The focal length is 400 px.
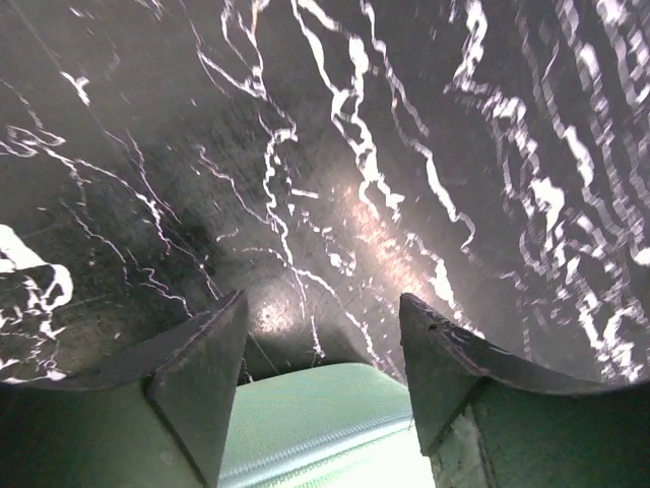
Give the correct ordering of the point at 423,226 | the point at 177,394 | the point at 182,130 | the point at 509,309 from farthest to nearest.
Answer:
the point at 509,309, the point at 423,226, the point at 182,130, the point at 177,394

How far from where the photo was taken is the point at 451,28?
27.9cm

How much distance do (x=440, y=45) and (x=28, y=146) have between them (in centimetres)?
25.6

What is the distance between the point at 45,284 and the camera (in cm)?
18.9

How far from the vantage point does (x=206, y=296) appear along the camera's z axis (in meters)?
0.218

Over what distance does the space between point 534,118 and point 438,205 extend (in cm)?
11.9

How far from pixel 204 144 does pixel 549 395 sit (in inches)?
8.15

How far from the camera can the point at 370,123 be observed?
25.5cm

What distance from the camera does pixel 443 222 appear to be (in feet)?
0.917

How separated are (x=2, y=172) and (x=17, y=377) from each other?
97mm

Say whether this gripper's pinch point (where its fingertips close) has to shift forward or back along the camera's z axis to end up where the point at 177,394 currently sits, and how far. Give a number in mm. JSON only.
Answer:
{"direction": "back", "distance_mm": 73}

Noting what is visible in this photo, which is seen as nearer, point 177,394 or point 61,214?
point 177,394

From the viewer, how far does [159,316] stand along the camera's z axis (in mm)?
209

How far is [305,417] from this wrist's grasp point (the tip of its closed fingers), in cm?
6.0

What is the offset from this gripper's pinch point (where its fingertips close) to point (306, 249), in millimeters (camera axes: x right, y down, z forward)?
(-10, -18, 91)

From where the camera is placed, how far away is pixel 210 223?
218 mm

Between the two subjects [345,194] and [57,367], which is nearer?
[57,367]

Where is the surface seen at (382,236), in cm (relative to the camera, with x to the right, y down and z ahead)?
(3.7, -0.7, 26.1)

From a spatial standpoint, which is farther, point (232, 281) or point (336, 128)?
point (336, 128)

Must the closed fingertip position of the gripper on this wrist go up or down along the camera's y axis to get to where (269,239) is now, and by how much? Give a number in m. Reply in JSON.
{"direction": "up", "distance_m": 0.024}

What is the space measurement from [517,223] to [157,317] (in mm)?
263

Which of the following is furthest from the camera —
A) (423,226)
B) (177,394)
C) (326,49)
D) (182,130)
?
(423,226)

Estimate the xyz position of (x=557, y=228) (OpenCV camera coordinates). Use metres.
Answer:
(0.190, -0.016, 0.325)

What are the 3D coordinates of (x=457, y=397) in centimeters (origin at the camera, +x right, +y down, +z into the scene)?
(2.6, 3.0, 7.9)

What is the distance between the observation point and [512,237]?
1.002 feet

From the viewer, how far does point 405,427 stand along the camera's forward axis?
165 mm

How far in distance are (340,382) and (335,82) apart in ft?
0.581
